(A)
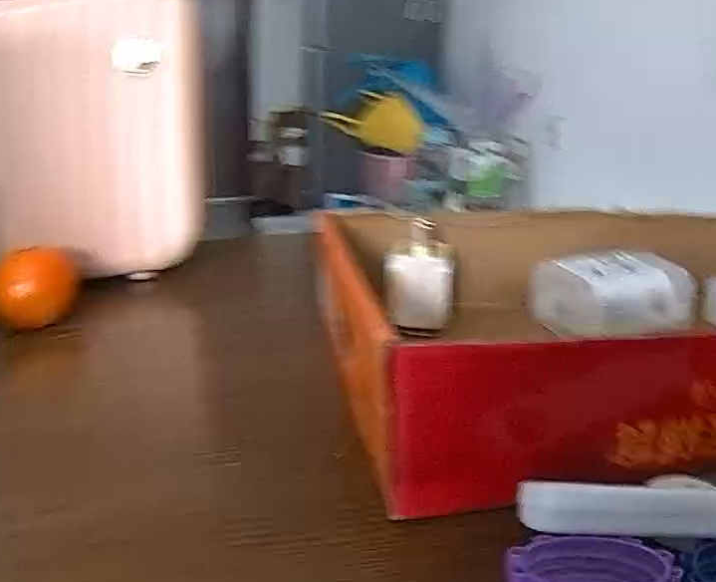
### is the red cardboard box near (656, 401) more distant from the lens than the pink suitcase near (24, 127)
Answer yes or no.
No

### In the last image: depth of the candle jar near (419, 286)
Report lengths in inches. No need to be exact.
Roughly 17 inches

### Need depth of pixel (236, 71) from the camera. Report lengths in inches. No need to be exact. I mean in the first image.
Roughly 181 inches

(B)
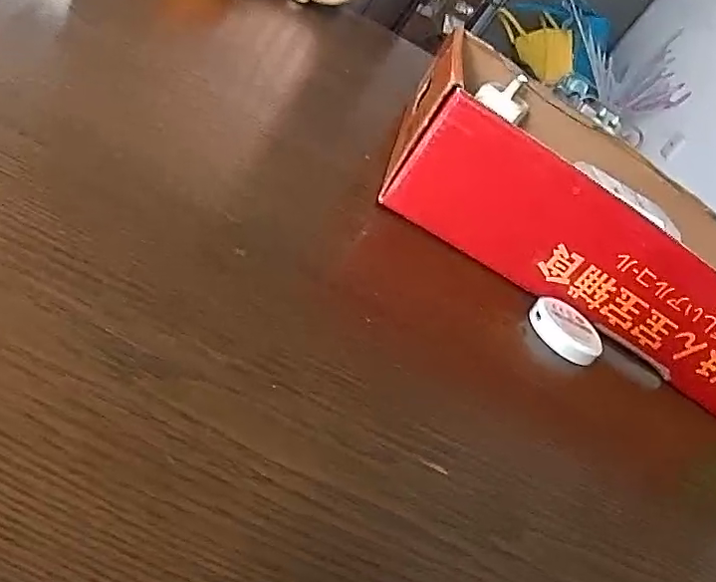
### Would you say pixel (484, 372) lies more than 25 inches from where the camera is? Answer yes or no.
No

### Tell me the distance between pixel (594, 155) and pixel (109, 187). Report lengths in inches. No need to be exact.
Roughly 16 inches

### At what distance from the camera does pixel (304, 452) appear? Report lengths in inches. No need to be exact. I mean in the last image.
Roughly 8 inches

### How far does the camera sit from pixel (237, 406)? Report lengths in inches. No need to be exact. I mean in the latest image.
Roughly 8 inches

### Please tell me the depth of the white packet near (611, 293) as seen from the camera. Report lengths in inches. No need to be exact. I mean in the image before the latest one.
Roughly 16 inches

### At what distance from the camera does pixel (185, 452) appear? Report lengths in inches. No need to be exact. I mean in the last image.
Roughly 7 inches

